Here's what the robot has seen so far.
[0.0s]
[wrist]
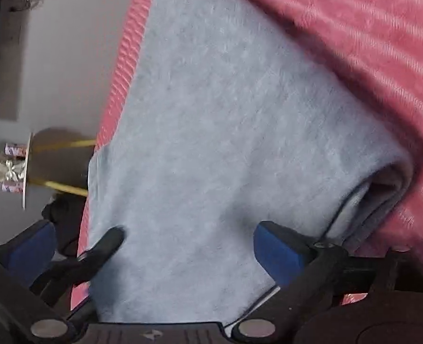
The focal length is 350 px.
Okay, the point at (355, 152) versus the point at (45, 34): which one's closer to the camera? point at (355, 152)
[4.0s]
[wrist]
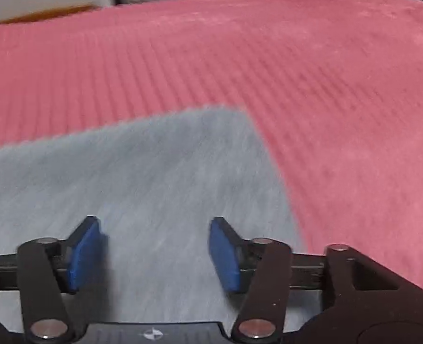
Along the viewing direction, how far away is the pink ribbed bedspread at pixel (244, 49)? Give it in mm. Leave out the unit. 341
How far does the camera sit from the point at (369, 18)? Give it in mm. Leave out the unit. 424
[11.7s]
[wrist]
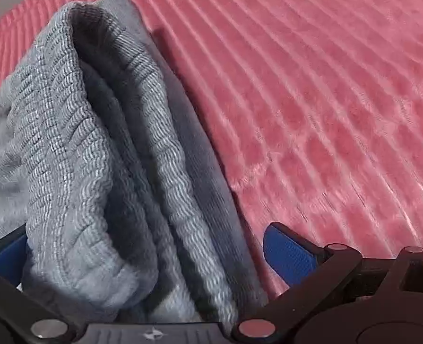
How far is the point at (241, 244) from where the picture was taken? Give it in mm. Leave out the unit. 147
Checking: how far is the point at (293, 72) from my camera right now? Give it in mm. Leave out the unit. 175
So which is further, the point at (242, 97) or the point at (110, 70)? point at (242, 97)
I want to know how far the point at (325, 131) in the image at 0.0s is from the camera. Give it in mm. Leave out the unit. 133
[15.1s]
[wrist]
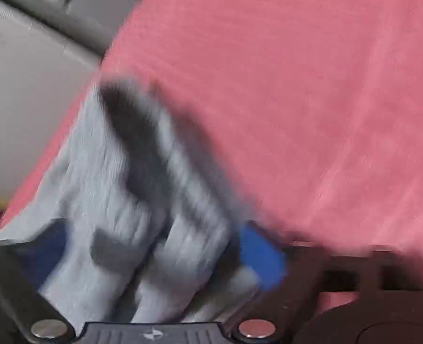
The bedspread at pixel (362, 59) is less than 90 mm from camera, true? No.
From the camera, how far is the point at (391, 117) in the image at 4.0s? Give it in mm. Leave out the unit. 271
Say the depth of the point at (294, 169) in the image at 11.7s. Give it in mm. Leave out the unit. 153
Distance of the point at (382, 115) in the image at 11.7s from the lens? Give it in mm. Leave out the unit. 144
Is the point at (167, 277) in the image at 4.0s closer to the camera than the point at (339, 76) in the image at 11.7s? Yes.
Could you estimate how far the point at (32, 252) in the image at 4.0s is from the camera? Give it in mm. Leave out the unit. 86
